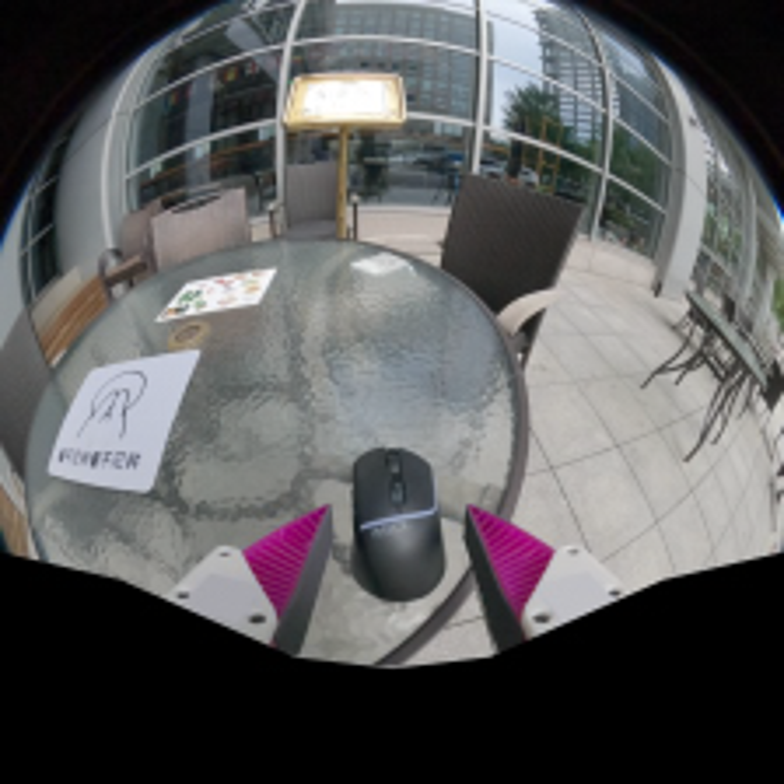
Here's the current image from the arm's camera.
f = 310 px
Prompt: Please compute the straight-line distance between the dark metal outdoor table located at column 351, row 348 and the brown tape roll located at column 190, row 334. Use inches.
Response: about 9.9 in

